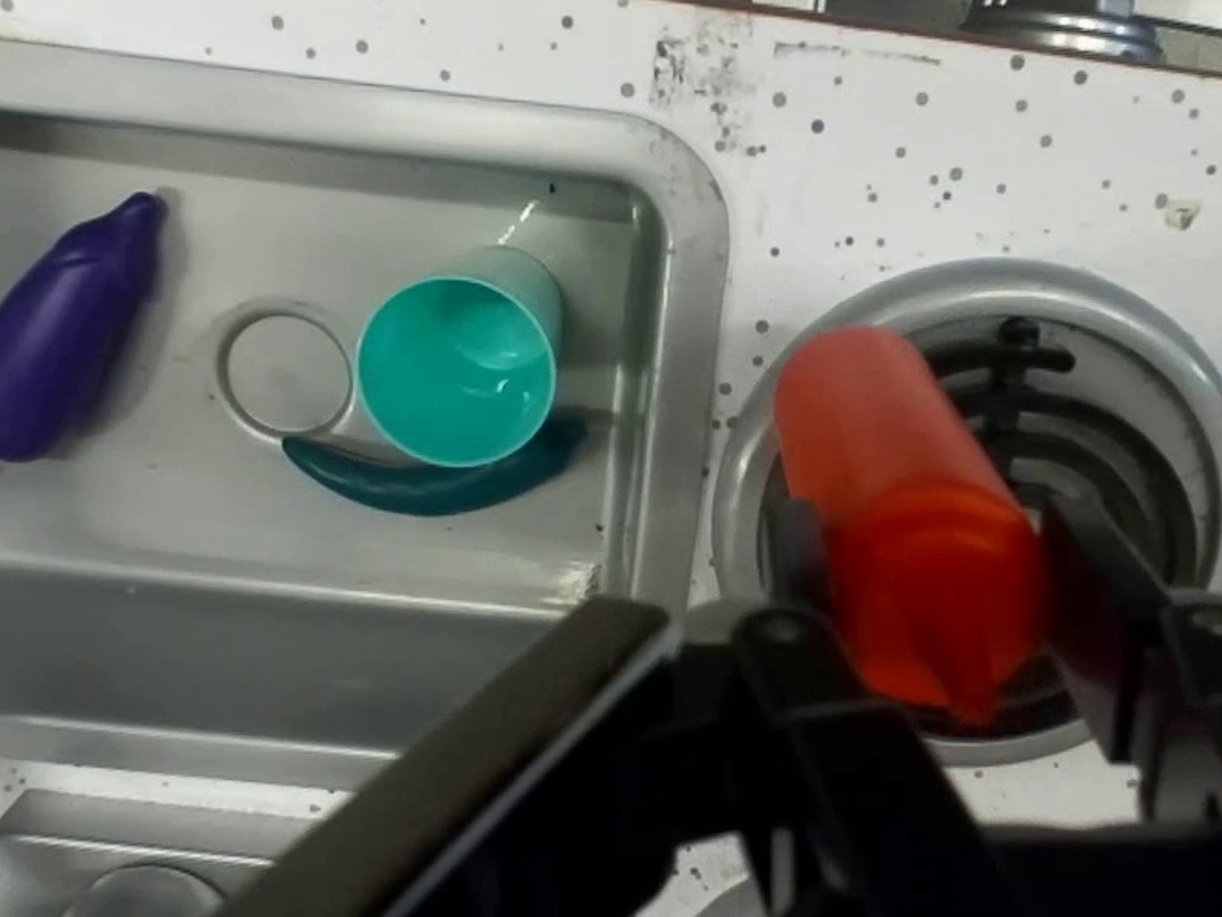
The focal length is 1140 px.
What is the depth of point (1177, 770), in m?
0.10
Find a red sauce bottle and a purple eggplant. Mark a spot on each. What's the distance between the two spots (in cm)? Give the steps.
Red sauce bottle: at (869, 421), depth ≈ 18.1 cm
Purple eggplant: at (59, 328), depth ≈ 32.5 cm
Gap across the image ≈ 21.8 cm
Depth gap = 32.5 - 18.1 = 14.4 cm
Total distance = √(gap across the image² + depth gap²) = √(21.8² + 14.4²) = 26.1 cm
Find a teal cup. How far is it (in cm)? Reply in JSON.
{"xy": [462, 358], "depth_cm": 29.2}
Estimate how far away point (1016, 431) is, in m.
0.27
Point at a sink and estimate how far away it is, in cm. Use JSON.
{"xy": [687, 305], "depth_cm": 26.8}
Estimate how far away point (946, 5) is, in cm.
83.1
